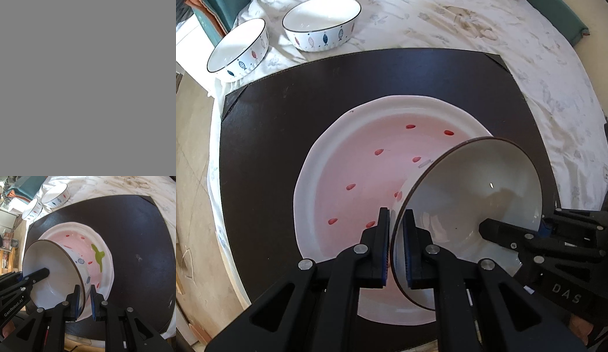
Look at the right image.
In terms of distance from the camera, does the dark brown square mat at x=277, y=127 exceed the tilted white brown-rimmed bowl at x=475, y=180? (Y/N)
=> Y
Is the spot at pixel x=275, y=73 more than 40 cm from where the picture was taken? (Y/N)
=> N
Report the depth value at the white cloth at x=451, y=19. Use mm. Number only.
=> 244
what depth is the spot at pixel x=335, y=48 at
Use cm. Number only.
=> 19.7
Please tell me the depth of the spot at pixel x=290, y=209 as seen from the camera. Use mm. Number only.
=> 157
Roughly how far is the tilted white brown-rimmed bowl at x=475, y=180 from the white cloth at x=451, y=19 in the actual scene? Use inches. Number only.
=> 13.5
